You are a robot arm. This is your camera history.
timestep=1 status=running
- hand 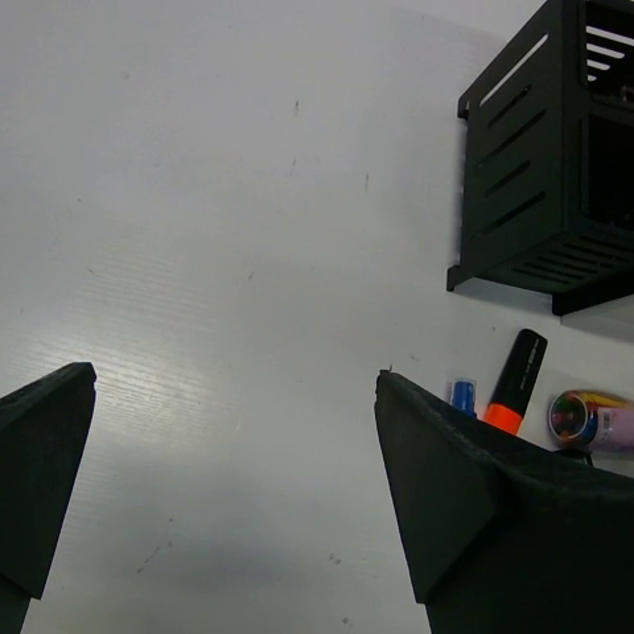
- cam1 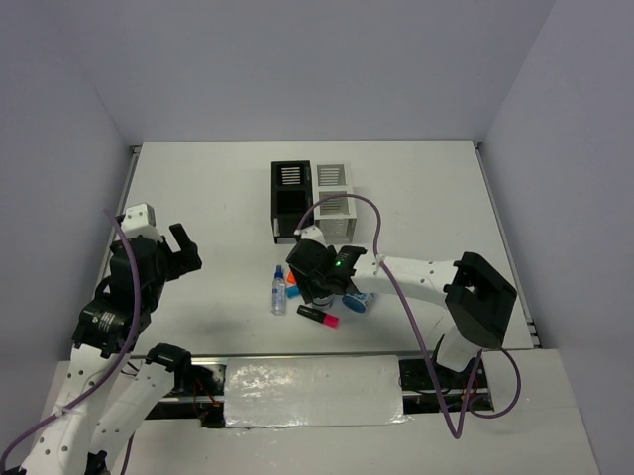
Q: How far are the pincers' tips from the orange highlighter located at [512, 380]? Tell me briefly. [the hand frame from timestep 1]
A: Around 33.0 cm to the orange highlighter located at [512, 380].
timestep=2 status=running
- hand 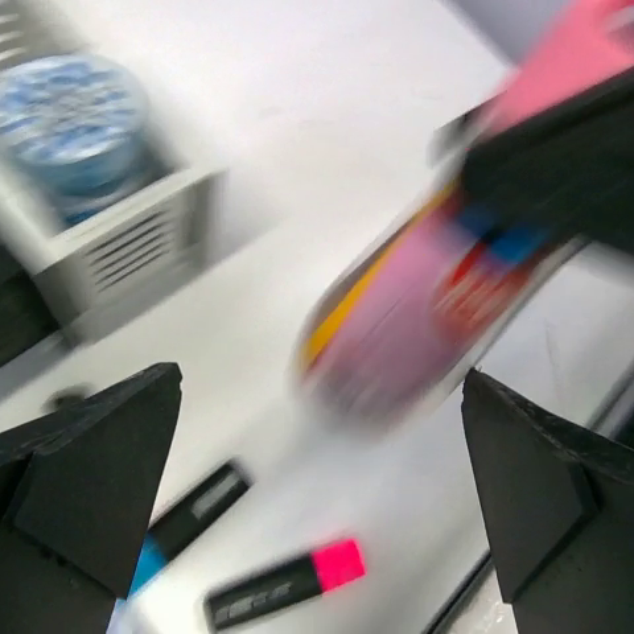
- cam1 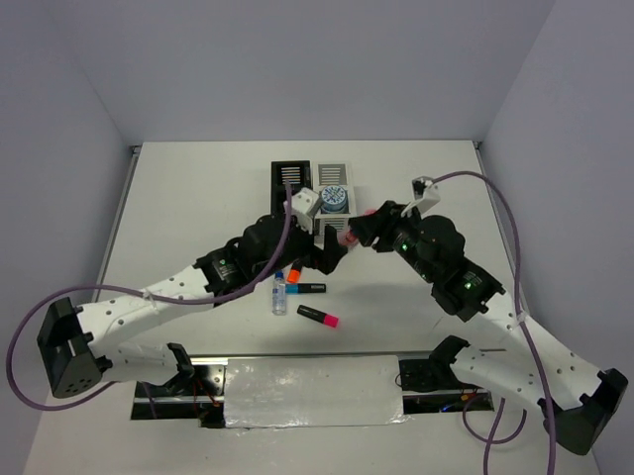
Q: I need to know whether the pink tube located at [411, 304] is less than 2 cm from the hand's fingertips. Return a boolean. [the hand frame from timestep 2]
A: false
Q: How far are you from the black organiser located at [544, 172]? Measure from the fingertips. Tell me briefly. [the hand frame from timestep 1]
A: Around 28.6 cm to the black organiser located at [544, 172].
